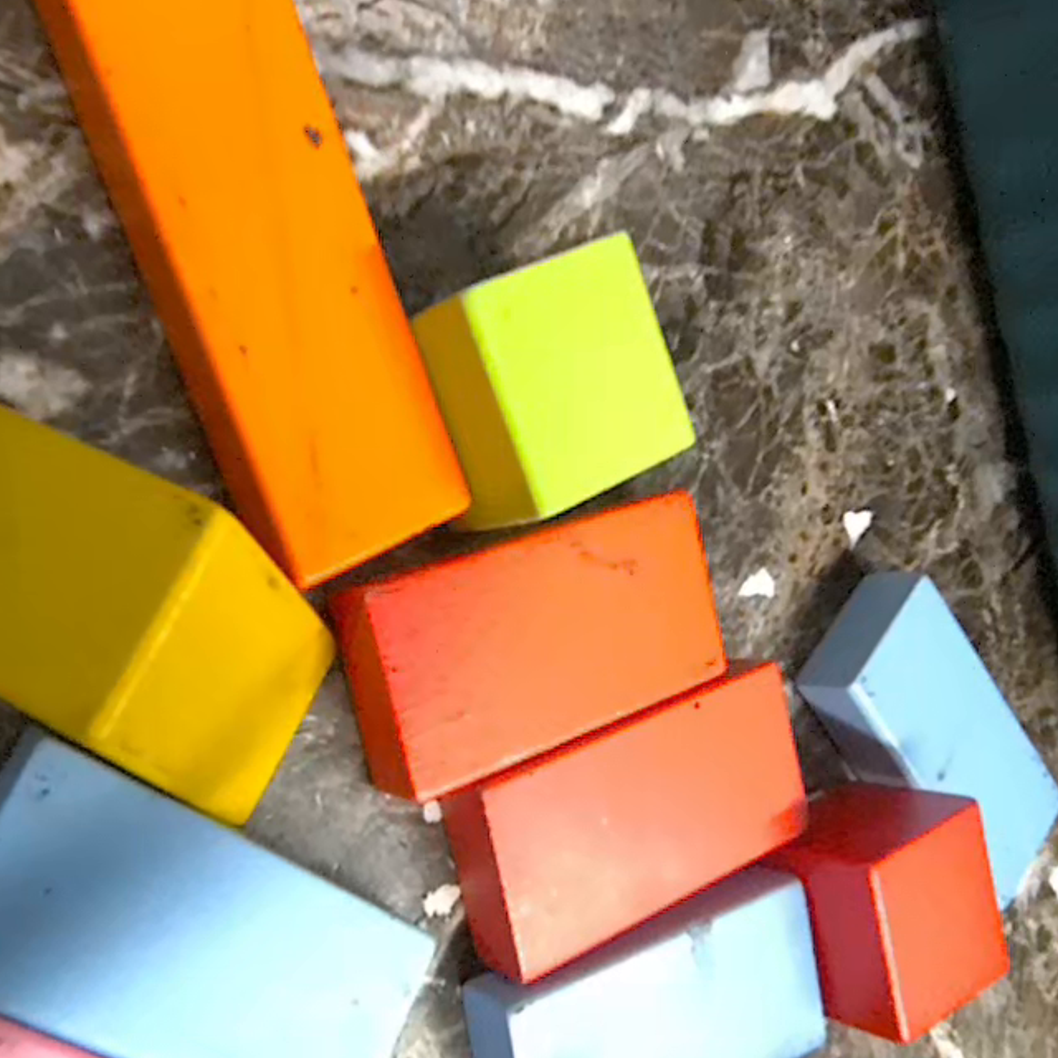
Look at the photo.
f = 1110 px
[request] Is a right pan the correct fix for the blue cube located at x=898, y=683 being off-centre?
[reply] yes
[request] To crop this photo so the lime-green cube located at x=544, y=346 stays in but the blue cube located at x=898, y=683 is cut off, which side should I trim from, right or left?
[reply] right
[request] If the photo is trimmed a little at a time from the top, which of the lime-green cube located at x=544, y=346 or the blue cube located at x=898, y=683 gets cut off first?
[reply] the lime-green cube
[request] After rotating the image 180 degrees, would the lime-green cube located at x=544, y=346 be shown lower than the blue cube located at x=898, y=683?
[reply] yes
